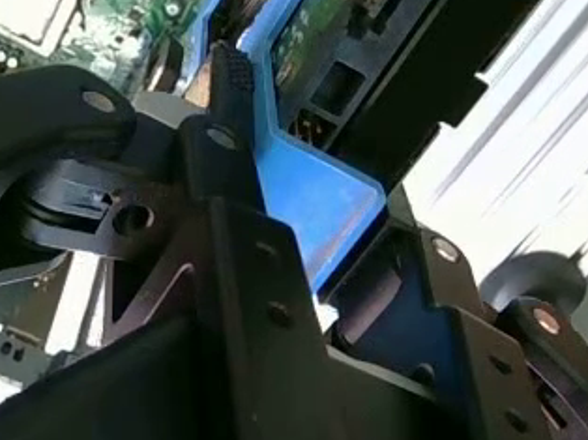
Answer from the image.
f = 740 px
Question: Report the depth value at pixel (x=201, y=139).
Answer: 11.3 centimetres

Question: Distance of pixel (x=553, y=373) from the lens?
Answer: 11.4 centimetres

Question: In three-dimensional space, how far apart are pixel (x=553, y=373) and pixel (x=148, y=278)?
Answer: 6.1 centimetres

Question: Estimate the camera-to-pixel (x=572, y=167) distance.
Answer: 50.6 centimetres

